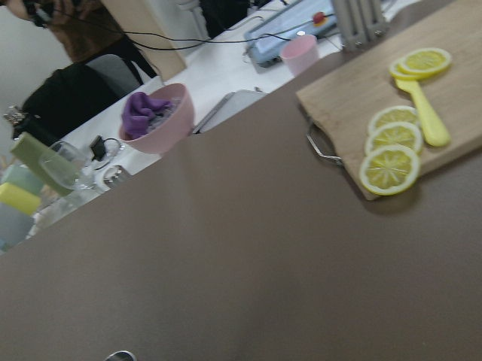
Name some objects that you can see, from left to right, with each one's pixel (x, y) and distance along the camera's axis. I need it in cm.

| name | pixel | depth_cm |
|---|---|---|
| clear drinking glass | [68, 167] | 69.0 |
| black chair | [73, 95] | 129.5 |
| purple cloth | [140, 109] | 81.1 |
| pink bowl | [179, 125] | 77.8 |
| gray tablet | [233, 102] | 77.9 |
| pink cup | [300, 53] | 73.3 |
| wooden cutting board | [342, 102] | 46.8 |
| lemon slice | [392, 169] | 35.7 |
| lemon slice | [400, 113] | 40.1 |
| lemon slice | [408, 134] | 37.2 |
| lemon slice | [430, 61] | 42.4 |

